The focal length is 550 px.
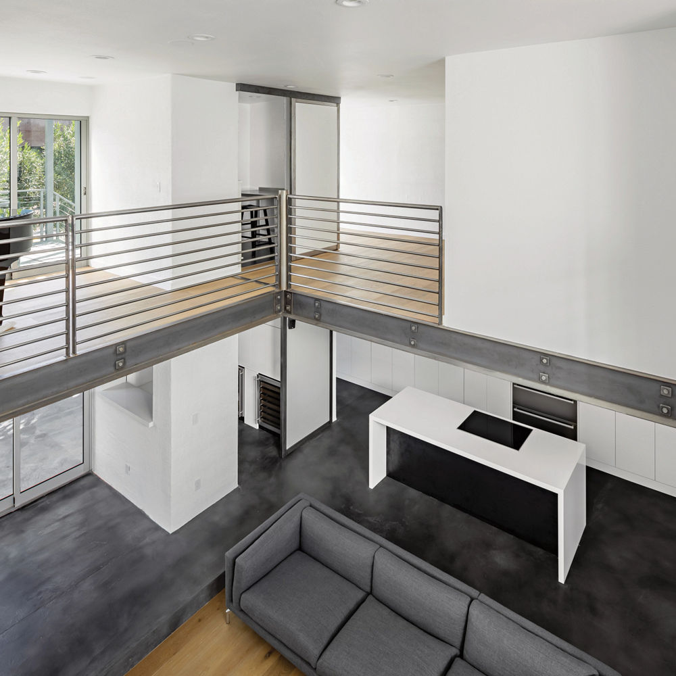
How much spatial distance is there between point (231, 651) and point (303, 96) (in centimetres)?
584

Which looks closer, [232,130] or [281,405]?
[232,130]

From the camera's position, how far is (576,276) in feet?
11.9

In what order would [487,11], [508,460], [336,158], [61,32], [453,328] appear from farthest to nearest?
[336,158]
[508,460]
[453,328]
[61,32]
[487,11]

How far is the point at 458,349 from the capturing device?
4.18 metres

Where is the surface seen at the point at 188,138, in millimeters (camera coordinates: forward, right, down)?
(5262, -1437, -1925)

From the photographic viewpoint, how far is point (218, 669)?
4363 mm

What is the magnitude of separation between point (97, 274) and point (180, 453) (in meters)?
2.20

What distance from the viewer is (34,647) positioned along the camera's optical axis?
451 cm

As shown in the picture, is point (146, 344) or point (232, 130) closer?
point (146, 344)

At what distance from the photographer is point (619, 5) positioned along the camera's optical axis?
2725mm

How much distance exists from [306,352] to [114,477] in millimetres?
2749

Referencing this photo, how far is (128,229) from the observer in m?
5.83

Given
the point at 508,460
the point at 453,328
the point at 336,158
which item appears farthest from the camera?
the point at 336,158

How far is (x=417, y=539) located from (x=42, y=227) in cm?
532

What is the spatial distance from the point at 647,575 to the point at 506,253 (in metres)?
3.46

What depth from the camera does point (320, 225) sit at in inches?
286

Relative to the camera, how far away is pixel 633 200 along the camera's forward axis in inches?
131

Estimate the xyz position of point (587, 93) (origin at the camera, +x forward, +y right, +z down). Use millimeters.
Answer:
(3408, 1559, -1526)

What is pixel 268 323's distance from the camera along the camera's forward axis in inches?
280

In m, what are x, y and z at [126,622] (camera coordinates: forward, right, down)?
(4.70, -1.83, 2.45)

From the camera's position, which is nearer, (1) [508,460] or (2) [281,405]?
(1) [508,460]

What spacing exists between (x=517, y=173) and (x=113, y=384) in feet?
16.6
